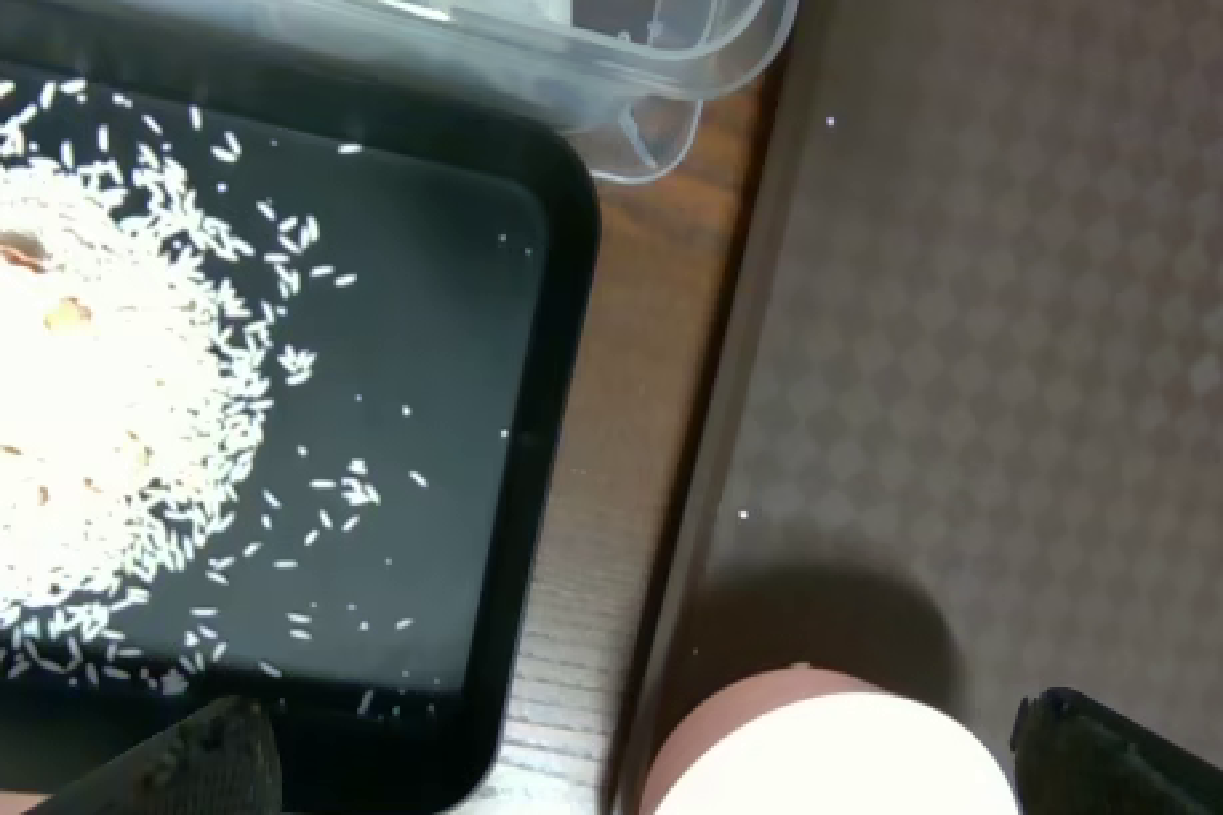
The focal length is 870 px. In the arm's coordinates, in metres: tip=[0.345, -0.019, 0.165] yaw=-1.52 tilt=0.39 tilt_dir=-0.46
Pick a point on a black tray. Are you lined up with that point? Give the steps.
Black tray: at (459, 209)
Going straight down, the gripper lands at: (526, 480)
Error right in the picture ≈ -0.018 m
Error up in the picture ≈ 0.079 m
Picture right, in the arm's axes = (cos(yaw), sin(yaw)) = (cos(-1.52), sin(-1.52)) = (0.051, -0.999)
Picture up, in the arm's axes = (-sin(yaw), cos(yaw)) = (0.999, 0.051)
Move = error right × picture right + error up × picture up = -0.018 × (0.051, -0.999) + 0.079 × (0.999, 0.051) = (0.078, 0.022) m
Target = tip + move = (0.345, -0.019) + (0.078, 0.022) = (0.423, 0.003) m
Distance to move = √(0.078² + 0.022²) = 0.081 m
Lined up (within 0.02 m)? 0.081 ≥ 0.02, so no
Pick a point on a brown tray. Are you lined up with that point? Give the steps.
Brown tray: at (992, 510)
Going straight down, the gripper lands at: (526, 480)
Error right in the picture ≈ 0.156 m
Error up in the picture ≈ -0.014 m
Picture right, in the arm's axes = (cos(yaw), sin(yaw)) = (cos(-1.52), sin(-1.52)) = (0.051, -0.999)
Picture up, in the arm's axes = (-sin(yaw), cos(yaw)) = (0.999, 0.051)
Move = error right × picture right + error up × picture up = 0.156 × (0.051, -0.999) + (-0.014) × (0.999, 0.051) = (-0.006, -0.157) m
Target = tip + move = (0.345, -0.019) + (-0.006, -0.157) = (0.339, -0.176) m
Distance to move = √((-0.006)² + (-0.157)²) = 0.157 m
Lined up (within 0.02 m)? 0.157 ≥ 0.02, so no
